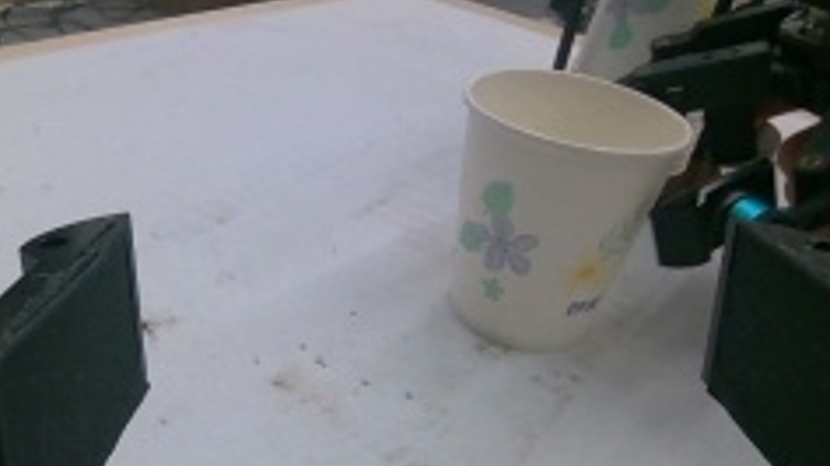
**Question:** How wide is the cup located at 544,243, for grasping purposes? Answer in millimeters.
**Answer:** ~58 mm

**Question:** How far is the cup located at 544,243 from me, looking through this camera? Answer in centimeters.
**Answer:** ~24 cm

